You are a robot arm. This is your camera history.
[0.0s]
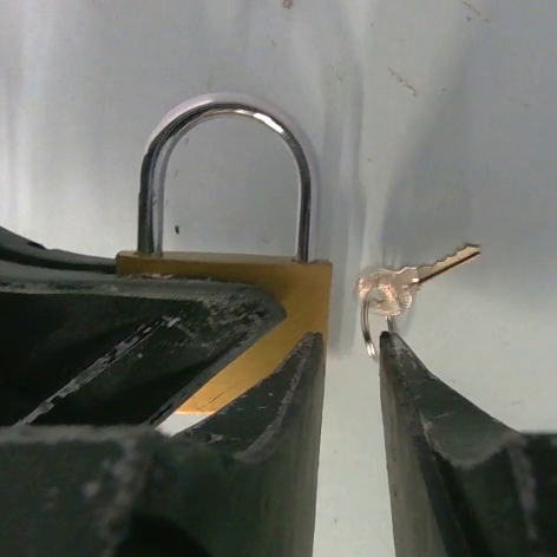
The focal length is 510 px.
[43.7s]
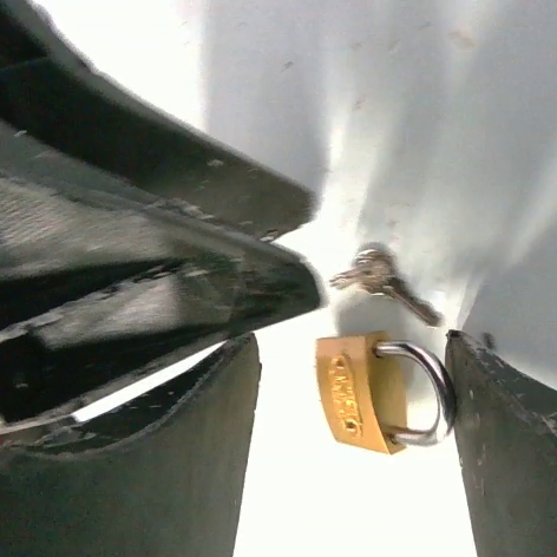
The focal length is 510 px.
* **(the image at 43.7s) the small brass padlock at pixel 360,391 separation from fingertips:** 1.6 cm.
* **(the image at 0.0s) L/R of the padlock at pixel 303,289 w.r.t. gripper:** Left.
